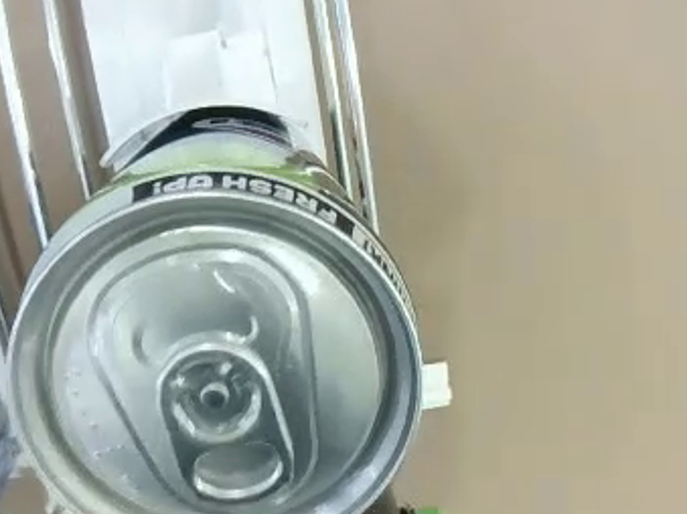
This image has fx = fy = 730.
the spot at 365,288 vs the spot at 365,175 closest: the spot at 365,288
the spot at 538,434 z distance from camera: 27.1 centimeters
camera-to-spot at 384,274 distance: 9.1 centimeters
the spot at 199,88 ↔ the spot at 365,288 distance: 14.0 centimeters
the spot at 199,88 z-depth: 21.2 centimeters
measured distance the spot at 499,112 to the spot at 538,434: 12.3 centimeters
